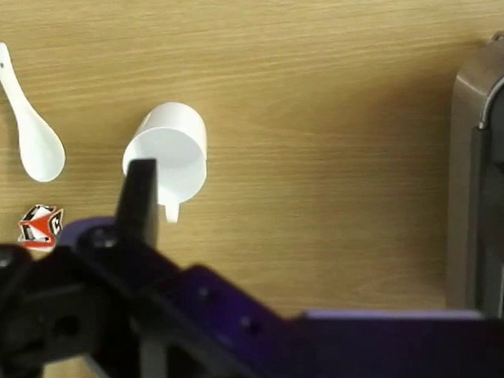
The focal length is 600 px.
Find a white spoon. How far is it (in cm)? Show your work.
Position in the image: (43, 157)
Edge pixels: (6, 45), (51, 180)
Size in pixels = √((51 − 6)² + (180 − 45)²) = 142 px
True size ≈ 13.9 cm
Distance from the camera = focal length × true size ÷ size in pixels = 600 × 13.9 ÷ 142 = 58.7 cm
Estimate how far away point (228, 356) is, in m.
0.080
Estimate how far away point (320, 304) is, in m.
0.646
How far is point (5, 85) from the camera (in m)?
0.566
